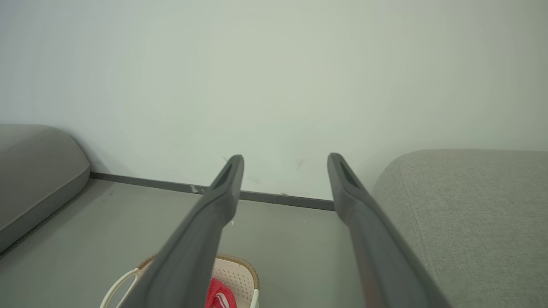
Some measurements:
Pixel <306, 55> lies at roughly 48.0 cm from the camera.
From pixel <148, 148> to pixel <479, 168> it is 96.5 cm.
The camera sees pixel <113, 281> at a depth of 60.4 cm.
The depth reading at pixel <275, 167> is 69.4 cm.
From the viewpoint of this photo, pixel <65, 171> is 88.1 cm away.
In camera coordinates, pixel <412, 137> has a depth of 51.0 cm.
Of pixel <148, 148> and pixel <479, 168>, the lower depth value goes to pixel <479, 168>.
